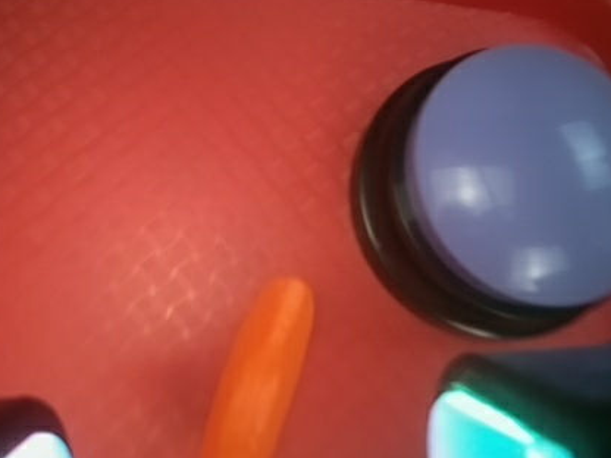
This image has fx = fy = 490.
does pixel (375, 295) sit further than 10 in away from the lens
Return a boolean.
False
distance camera pixel (240, 269)
Tell me briefly.
5.9 in, roughly.
At what distance from the camera does pixel (411, 379) appear? Tell me briefly.
5.9 in, roughly.
Please tell me the depth of pixel (172, 38) as seen from the camera. Tell me briefly.
6.4 in from the camera.
How far away does pixel (87, 391) sit from the point where this was shot? Tell me briefly.
Estimated at 5.4 in.
Depth estimate for pixel (385, 237), please. Tell me briefly.
Its depth is about 5.5 in.
distance from camera to pixel (43, 284)? Tell me briefly.
It's 5.6 in away.
